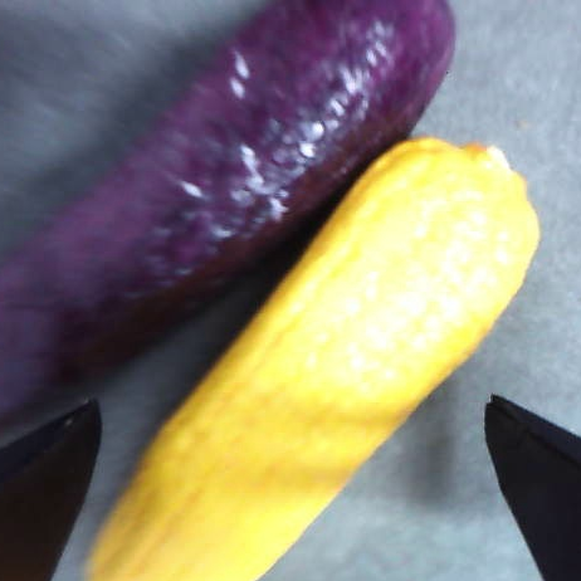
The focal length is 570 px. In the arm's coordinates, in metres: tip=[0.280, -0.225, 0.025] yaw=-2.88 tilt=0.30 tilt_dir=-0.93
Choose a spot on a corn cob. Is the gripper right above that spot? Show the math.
Corn cob: at (336, 391)
Going straight down, the gripper lands at: (294, 418)
Offset right in the image ≈ 0.011 m
Offset up in the image ≈ 0.010 m
Image right, in the arm's axes = (cos(yaw), sin(yaw)) = (cos(-2.88), sin(-2.88)) = (-0.966, -0.259)
Image up, in the arm's axes = (-sin(yaw), cos(yaw)) = (0.259, -0.966)
Move = offset right × image right + offset up × image up = 0.011 × (-0.966, -0.259) + 0.010 × (0.259, -0.966) = (-0.008, -0.013) m
New position = tip + move = (0.280, -0.225) + (-0.008, -0.013) = (0.272, -0.238) m
Length of the move = √((-0.008)² + (-0.013)²) = 0.015 m
Lined up (within 0.02 m)? 0.015 < 0.02, so yes
